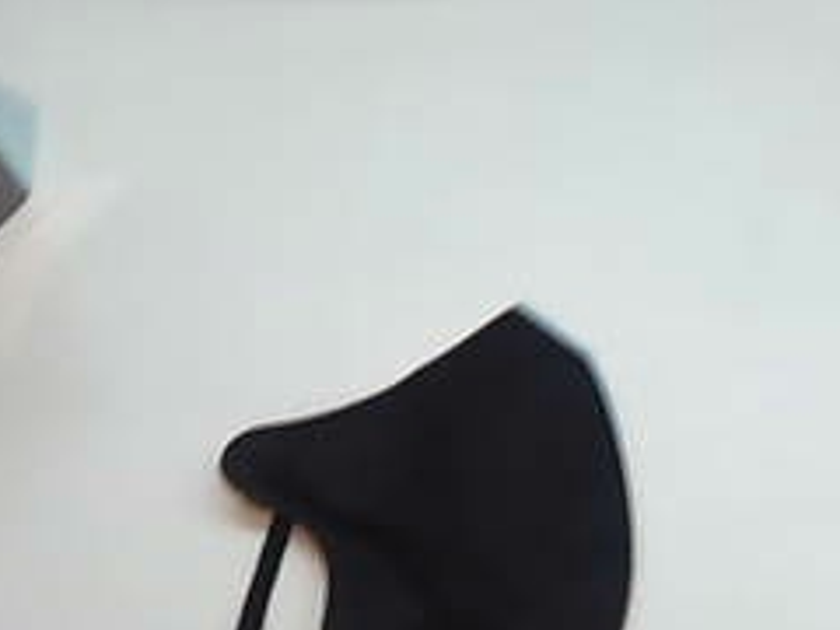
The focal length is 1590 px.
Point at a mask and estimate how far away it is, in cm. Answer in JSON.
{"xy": [470, 530], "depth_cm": 42.5}
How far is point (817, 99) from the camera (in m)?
0.475
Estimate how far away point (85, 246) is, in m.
0.522
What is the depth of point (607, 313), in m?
0.455
